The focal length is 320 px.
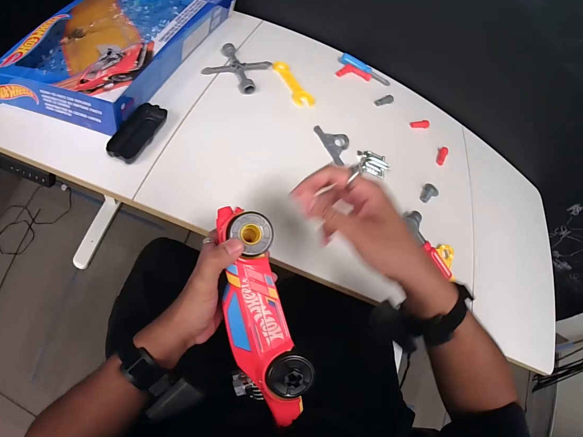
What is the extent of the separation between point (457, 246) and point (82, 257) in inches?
43.88

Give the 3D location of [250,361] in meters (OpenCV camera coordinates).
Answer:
(-0.039, 0.140, 0.293)

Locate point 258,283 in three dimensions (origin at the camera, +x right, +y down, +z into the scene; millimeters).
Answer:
(-31, 61, 296)

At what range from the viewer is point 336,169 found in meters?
0.303

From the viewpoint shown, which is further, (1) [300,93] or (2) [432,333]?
(1) [300,93]

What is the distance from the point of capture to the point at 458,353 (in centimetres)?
28.6

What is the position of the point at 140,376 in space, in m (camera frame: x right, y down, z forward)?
(-0.151, 0.157, 0.271)

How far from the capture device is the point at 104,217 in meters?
1.039

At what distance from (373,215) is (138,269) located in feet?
1.436

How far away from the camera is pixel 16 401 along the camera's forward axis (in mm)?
647

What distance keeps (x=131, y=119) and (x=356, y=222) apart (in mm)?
373

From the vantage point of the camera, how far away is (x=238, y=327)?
295 millimetres

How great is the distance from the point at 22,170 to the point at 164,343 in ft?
1.334

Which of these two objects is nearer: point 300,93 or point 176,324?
point 176,324

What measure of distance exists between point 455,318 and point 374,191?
0.151m

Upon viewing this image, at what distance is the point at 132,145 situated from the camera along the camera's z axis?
0.416 meters

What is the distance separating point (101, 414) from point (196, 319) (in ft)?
0.474

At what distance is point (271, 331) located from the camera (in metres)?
0.295

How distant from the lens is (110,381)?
25.8 cm

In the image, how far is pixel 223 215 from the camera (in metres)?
0.306
